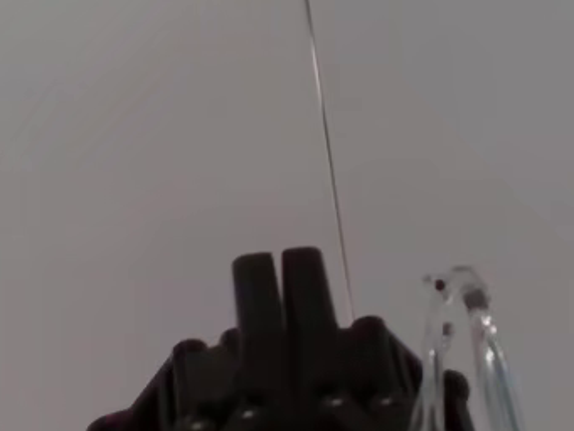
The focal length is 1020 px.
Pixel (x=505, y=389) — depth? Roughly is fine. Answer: 738mm
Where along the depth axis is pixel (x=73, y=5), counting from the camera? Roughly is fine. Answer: 787mm
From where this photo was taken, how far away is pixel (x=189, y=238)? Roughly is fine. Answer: 760mm
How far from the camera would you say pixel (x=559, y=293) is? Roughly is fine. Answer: 756mm
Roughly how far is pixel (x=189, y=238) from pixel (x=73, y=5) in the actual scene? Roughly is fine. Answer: 205mm
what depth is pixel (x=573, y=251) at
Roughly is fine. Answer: 762mm
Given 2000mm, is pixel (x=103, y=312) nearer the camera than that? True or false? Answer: true
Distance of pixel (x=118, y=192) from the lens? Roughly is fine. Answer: 765mm
